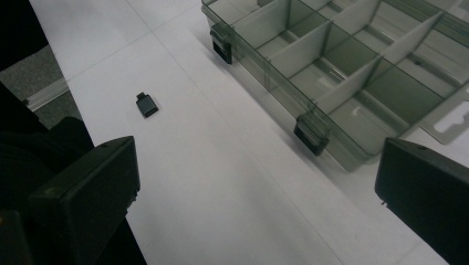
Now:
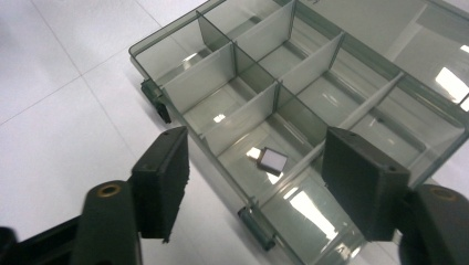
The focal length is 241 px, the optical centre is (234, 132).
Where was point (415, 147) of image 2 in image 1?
[449, 83]
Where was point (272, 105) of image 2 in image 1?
[320, 49]
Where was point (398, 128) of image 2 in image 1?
[434, 69]
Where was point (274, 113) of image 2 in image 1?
[321, 57]
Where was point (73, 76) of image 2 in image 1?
[144, 32]
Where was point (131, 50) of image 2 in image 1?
[203, 1]
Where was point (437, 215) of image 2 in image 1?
on the gripper
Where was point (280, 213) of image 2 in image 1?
hidden
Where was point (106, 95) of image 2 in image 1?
[174, 45]
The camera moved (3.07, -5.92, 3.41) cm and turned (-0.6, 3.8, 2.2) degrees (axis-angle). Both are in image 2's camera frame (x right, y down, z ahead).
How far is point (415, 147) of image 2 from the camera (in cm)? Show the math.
Same point in image 1: (449, 83)
Lens distortion: small
With the camera's turn undone = (449, 83) rotated by (0.6, -3.8, -2.2) degrees = (420, 76)
Disparity in y = 76 - 147 = -71 px
Pixels from centre = 76 - 132 = -56 px
Depth = (focal length × move down - pixels from centre × move ahead) / disparity = (241 × (-5.92) - (-56) × 3.41) / (-71) = (-1426.72 - (-190.96)) / (-71) = -1235.76 / (-71) = 17.4 cm
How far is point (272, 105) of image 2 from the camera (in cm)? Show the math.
Same point in image 1: (320, 49)
Lens distortion: small
With the camera's turn undone = (320, 49) rotated by (0.6, -3.8, -2.2) degrees = (299, 45)
Disparity in y = 45 - 105 = -60 px
Pixels from centre = 45 - 132 = -87 px
Depth = (focal length × move down - pixels from centre × move ahead) / disparity = (241 × (-5.92) - (-87) × 3.41) / (-60) = (-1426.72 - (-296.67)) / (-60) = -1130.05 / (-60) = 18.8 cm
